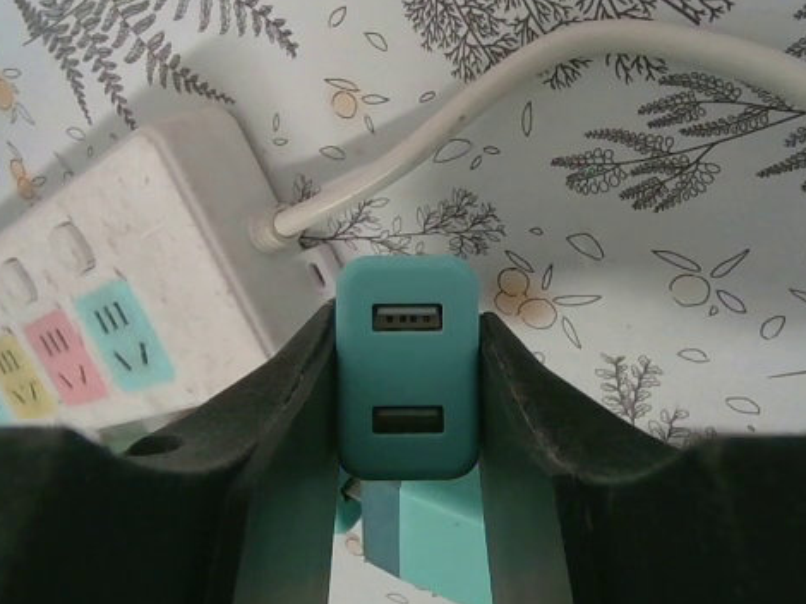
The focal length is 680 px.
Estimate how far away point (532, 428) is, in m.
0.083
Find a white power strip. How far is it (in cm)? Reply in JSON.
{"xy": [38, 309], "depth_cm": 23.0}
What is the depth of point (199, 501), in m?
0.046
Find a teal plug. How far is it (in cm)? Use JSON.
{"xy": [407, 421], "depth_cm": 11.8}
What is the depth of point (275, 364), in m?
0.107
